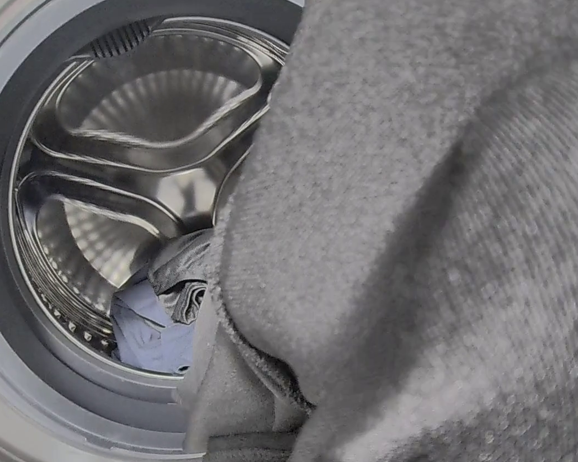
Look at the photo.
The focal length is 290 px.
> Find the distance between point column 112, row 387 and the camera. In cm, please. Just the number.
19.1
> So how far away from us is point column 93, row 160 in this picture? In cm, please. Just the number.
35.6
> Estimate how far from the lens point column 229, row 176 is. In cm, please. Just the number.
41.7
> Camera distance of point column 141, row 238? In cm, please. Just the number.
40.1
> What's the range from the camera to point column 139, row 82? In cm, please. Just the number.
35.6
> From the camera, how far is point column 116, row 269? In cm, please. Just the number.
40.2
> At what distance from the camera does point column 121, row 107 appear? In cm, please. Just the number.
35.4
